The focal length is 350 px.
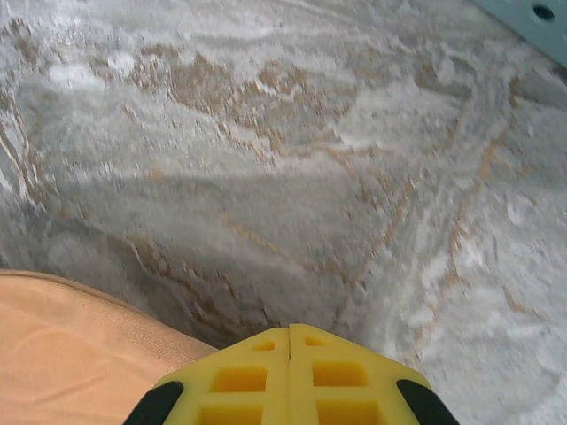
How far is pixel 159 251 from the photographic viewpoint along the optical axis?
0.605 ft

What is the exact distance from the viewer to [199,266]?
0.589ft

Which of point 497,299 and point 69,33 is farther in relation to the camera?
point 69,33

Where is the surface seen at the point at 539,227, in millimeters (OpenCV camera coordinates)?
(109, 6, 147)

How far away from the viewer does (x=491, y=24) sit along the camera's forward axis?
150 mm

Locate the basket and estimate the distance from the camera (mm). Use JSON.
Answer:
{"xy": [523, 19], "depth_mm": 137}

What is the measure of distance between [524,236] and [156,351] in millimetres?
178

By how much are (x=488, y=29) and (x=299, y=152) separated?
0.099 m

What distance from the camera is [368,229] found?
0.531 ft

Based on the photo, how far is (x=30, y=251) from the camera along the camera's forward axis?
202 mm

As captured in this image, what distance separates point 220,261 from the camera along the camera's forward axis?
177 mm

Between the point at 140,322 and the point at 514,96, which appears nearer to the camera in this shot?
the point at 514,96

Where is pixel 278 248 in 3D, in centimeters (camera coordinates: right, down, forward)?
(-0.3, 1.7, 17.1)

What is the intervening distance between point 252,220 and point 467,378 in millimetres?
122

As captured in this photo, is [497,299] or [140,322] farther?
[140,322]

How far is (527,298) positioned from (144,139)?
200 mm

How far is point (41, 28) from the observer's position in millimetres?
200

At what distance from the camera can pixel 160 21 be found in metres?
0.184
